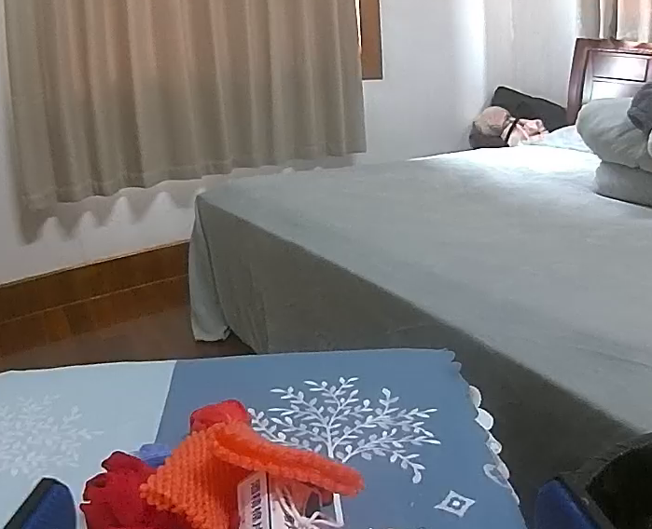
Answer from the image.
> What's the camera's distance to the spot at pixel (87, 381)? [feet] Tell me briefly.
That's 2.1 feet.
> How far is the spot at pixel (447, 50) from where the picture was taken? [feet] Tell me briefly.
About 9.5 feet.
> Where along the depth axis is the spot at pixel (169, 137), counting from the camera? [feet] Tell me briefly.
7.2 feet from the camera.
> need distance the spot at pixel (447, 50) to the spot at pixel (51, 210)
[feet] Tell me briefly.
I'd say 7.0 feet.
> What's the spatial distance between the spot at pixel (75, 380) and the spot at pixel (396, 135)? [feet] Tell me briefly.
Approximately 8.0 feet.
> is the spot at pixel (51, 210) behind the spot at pixel (520, 9) depth-wise
no
